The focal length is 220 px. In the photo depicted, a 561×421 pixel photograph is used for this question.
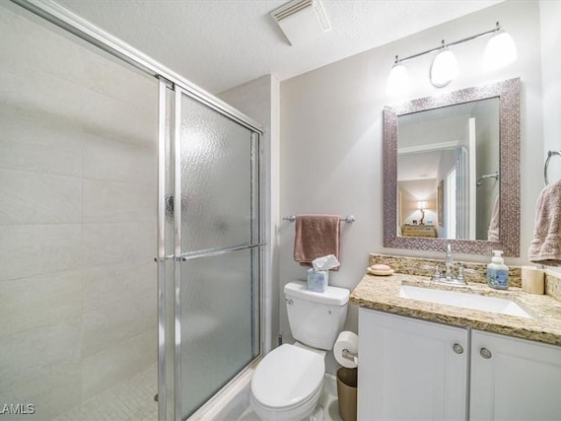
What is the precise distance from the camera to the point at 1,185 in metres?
1.11

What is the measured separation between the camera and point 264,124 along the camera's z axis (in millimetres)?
1740

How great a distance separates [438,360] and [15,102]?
227cm

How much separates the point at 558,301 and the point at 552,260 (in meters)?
0.25

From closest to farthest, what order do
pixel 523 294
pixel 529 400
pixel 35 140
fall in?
pixel 529 400 < pixel 523 294 < pixel 35 140

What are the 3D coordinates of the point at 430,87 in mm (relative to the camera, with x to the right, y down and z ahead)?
(888, -730, 1310)

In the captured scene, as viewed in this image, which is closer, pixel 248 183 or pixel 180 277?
pixel 180 277

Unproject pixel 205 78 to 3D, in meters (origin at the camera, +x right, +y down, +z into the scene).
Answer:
(-0.60, -1.06, 1.79)

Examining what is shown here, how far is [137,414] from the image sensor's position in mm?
1349

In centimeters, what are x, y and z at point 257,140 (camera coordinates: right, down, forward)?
(-17, -54, 171)

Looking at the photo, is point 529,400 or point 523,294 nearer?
point 529,400

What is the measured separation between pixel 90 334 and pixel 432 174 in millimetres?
2323

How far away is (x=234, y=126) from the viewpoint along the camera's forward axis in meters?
1.48

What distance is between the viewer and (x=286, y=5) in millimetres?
1153

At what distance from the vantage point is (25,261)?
3.88ft

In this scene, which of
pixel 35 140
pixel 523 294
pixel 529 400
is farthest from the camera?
pixel 35 140

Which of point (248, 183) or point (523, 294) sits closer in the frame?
point (523, 294)

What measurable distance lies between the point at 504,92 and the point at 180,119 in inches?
64.7

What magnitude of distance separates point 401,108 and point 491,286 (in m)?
1.07

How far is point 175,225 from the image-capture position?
1.05m

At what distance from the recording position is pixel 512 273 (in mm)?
1093

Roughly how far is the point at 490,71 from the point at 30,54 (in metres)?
2.45

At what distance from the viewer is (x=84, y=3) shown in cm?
116
